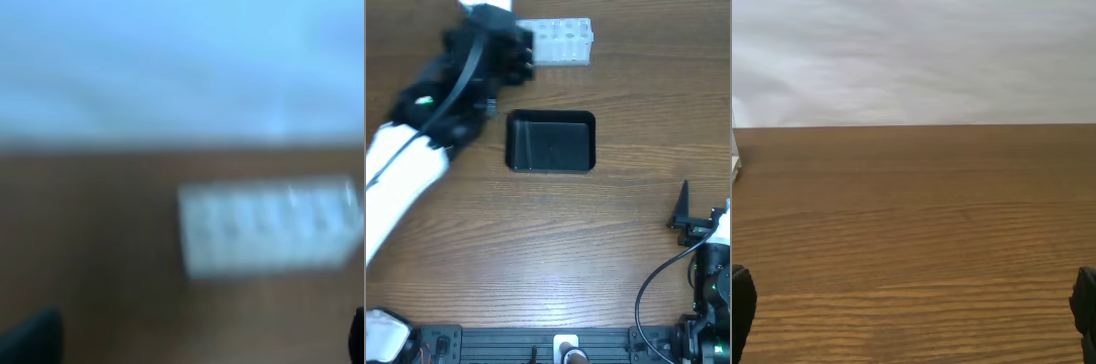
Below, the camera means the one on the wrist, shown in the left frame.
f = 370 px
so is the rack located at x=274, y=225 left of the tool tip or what no
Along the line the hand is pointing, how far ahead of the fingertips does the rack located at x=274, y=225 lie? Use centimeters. 25.1
